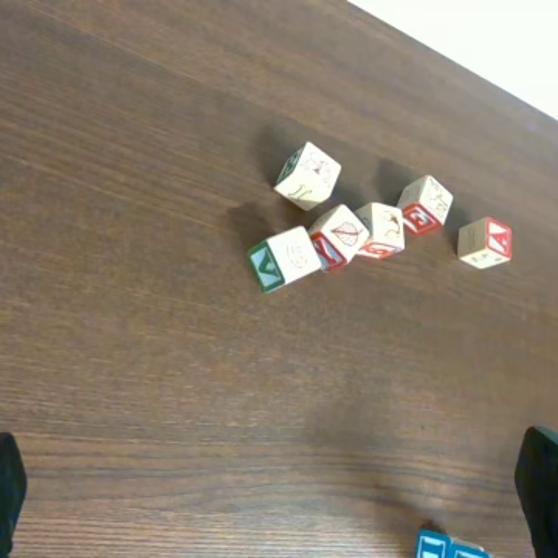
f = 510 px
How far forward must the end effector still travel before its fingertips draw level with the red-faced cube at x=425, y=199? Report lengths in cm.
Along the gripper's pointing direction, the red-faced cube at x=425, y=199 lies ahead of the fingertips by 30.5 cm.
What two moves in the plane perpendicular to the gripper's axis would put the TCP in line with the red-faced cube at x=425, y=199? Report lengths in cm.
In gripper coordinates, pointing the fingers straight at the red-faced cube at x=425, y=199 calls for a shift of 11.7 cm to the right and 4.2 cm down.
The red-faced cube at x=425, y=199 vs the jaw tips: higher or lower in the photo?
The red-faced cube at x=425, y=199 is higher in the photo.
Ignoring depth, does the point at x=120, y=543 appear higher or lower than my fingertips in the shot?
The point at x=120, y=543 is lower in the shot.
